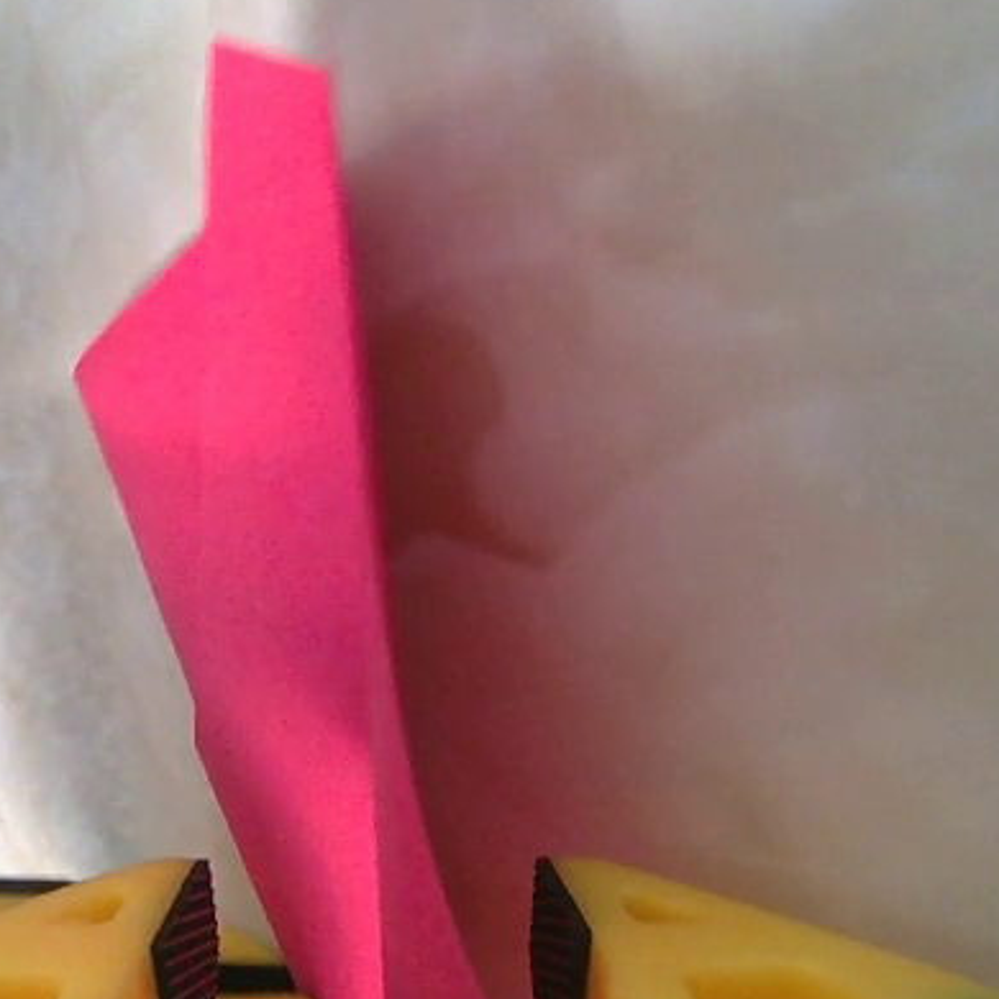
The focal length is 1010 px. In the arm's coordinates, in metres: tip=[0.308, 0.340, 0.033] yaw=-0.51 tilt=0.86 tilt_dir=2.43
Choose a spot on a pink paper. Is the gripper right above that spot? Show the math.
Pink paper: pixel (224, 385)
Going straight down, the gripper lands at: (533, 813)
Offset right in the picture ≈ -0.047 m
Offset up in the picture ≈ 0.041 m
Picture right, in the arm's axes = (cos(yaw), sin(yaw)) = (cos(-0.51), sin(-0.51)) = (0.873, -0.488)
Picture up, in the arm's axes = (-sin(yaw), cos(yaw)) = (0.488, 0.873)
Move = offset right · picture right + offset up · picture up = -0.047 · (0.873, -0.488) + 0.041 · (0.488, 0.873) = (-0.021, 0.059) m
New position = tip + move = (0.308, 0.340) + (-0.021, 0.059) = (0.287, 0.399) m
Distance to move = √((-0.021)² + 0.059²) = 0.063 m
Lined up (within 0.02 m)? 0.063 ≥ 0.02, so no
